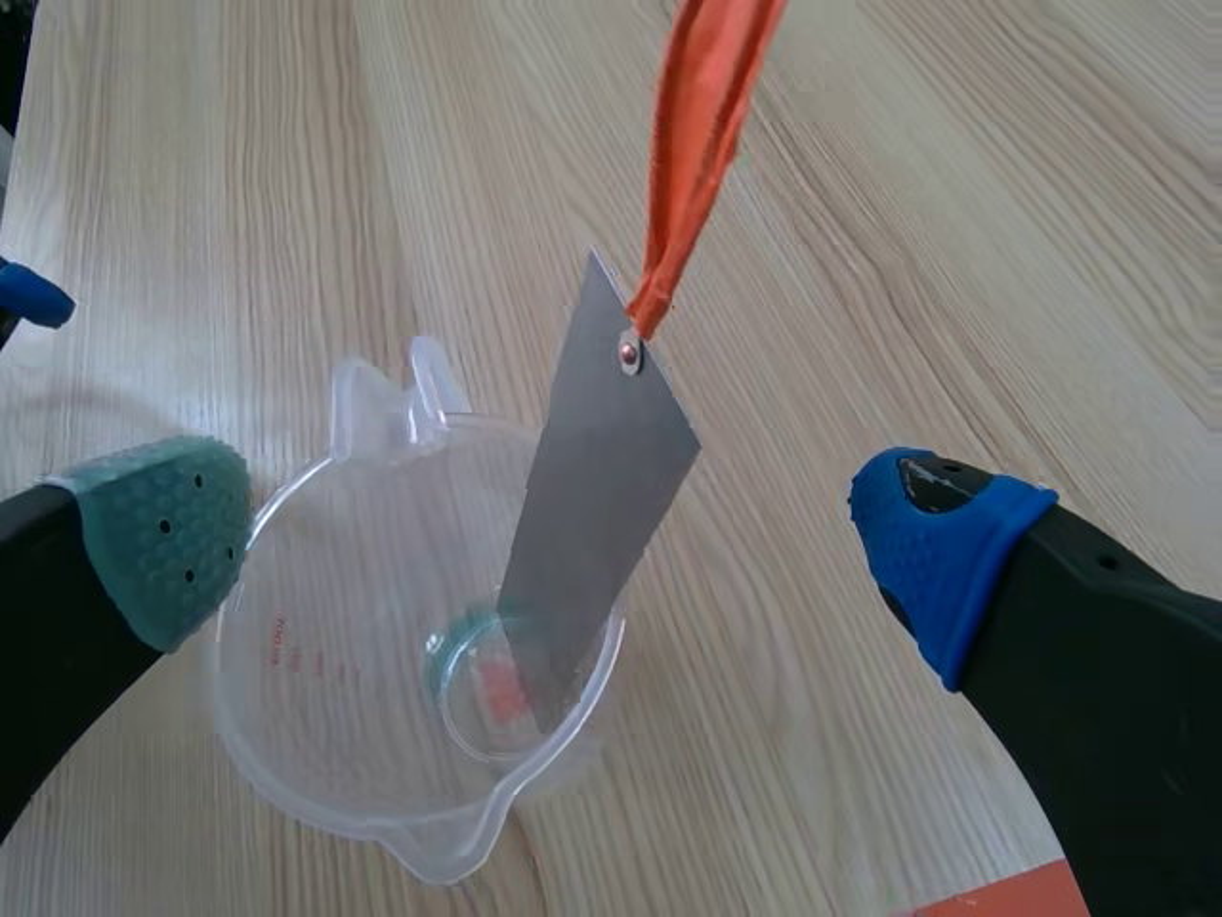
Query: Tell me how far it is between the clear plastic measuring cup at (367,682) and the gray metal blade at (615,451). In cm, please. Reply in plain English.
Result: ~15.7 centimetres
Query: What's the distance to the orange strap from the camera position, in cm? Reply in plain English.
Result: About 9.4 centimetres.
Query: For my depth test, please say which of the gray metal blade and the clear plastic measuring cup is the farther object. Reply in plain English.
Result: the clear plastic measuring cup
